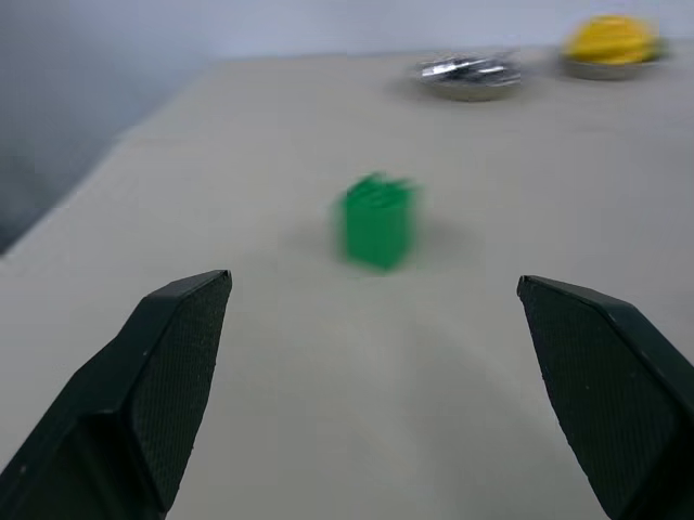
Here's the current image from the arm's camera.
Report the depth value at the spot at pixel (685,376). A rough figure will do. Looking through the camera, the spot at pixel (685,376) is about 6 centimetres away.
How far into the scene is the spot at pixel (225,283), counting from the camera? A rough figure will do. The camera sees the spot at pixel (225,283) at a depth of 10 centimetres.
Guess how far the spot at pixel (190,364) is from the lens. A rough figure will do. The distance from the camera to the spot at pixel (190,364) is 8 centimetres.
